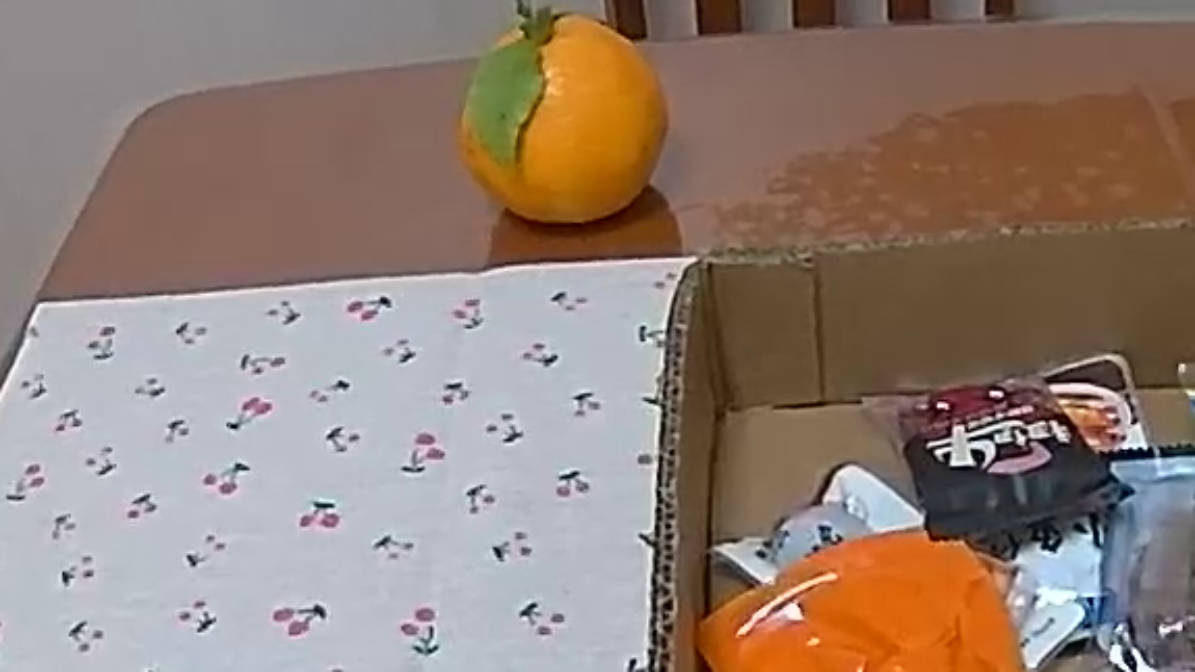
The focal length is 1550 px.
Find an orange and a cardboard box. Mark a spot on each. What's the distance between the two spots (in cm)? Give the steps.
Orange: at (558, 109), depth ≈ 55.7 cm
Cardboard box: at (778, 344), depth ≈ 47.9 cm
Gap across the image ≈ 12.3 cm
Depth gap = 55.7 - 47.9 = 7.8 cm
Straight-line distance = √(gap across the image² + depth gap²) = √(12.3² + 7.8²) = 14.6 cm
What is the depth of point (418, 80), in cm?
69.7
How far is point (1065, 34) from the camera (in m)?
0.692
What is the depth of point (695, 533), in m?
0.421
